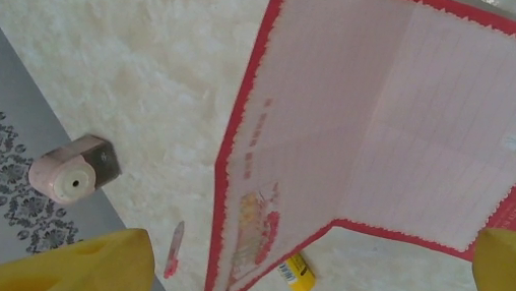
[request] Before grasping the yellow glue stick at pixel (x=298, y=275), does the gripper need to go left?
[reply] Yep.
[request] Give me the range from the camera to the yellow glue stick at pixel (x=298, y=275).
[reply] Roughly 387 millimeters from the viewpoint.
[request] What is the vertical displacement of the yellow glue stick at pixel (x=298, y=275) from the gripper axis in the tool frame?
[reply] Target offset 251 millimeters down.
